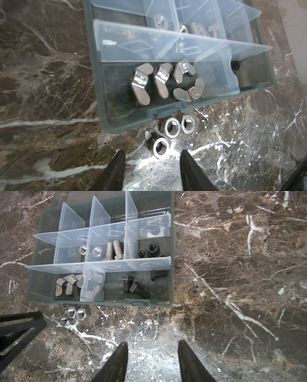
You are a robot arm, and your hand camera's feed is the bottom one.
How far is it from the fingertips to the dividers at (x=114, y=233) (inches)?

7.7

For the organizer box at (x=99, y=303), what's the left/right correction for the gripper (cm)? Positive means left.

+8.6

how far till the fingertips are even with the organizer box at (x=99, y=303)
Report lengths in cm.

8.6

